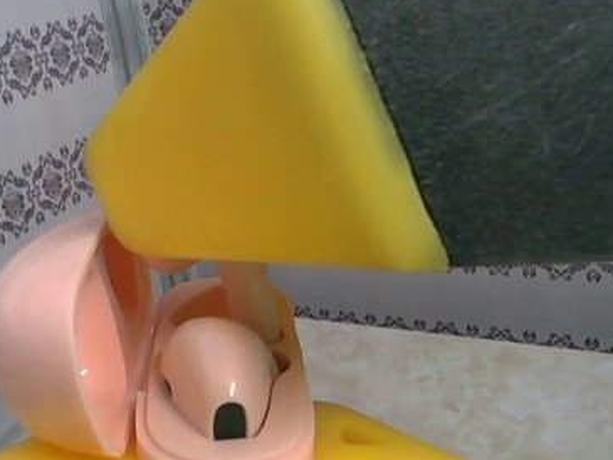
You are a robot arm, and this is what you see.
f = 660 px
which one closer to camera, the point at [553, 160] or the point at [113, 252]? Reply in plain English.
In this photo, of the point at [553, 160] and the point at [113, 252], the one closer to the camera is the point at [553, 160].
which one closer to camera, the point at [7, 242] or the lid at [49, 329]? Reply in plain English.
In this photo, of the point at [7, 242] and the lid at [49, 329], the one closer to the camera is the lid at [49, 329].
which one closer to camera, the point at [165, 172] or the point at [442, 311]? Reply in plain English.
In this photo, of the point at [165, 172] and the point at [442, 311], the one closer to the camera is the point at [165, 172].
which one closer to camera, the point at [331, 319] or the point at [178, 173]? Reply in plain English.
In this photo, of the point at [331, 319] and the point at [178, 173], the one closer to the camera is the point at [178, 173].
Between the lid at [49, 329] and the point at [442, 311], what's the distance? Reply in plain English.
The point at [442, 311] lies at a distance from the lid at [49, 329] of about 74.8 cm.
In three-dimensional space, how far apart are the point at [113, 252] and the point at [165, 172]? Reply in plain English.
The distance separating the point at [113, 252] and the point at [165, 172] is roughly 1.8 cm.
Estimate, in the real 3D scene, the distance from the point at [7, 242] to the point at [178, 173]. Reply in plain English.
The segment joining the point at [7, 242] and the point at [178, 173] has a length of 65.2 cm.
